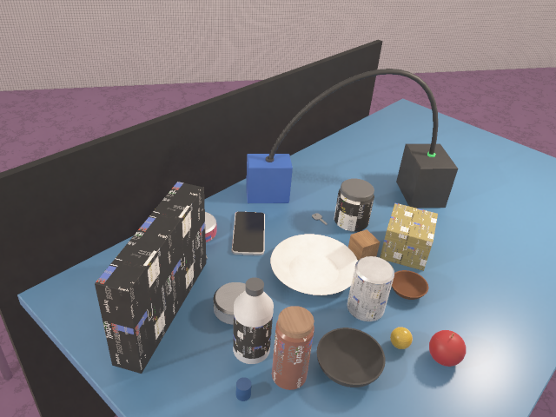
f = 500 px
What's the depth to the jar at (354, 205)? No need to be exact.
115 cm
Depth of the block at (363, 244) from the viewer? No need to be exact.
108 cm
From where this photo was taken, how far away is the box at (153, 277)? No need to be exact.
82 cm
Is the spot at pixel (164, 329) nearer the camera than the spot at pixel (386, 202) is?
Yep
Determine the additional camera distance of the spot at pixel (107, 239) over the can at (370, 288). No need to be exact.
34 cm
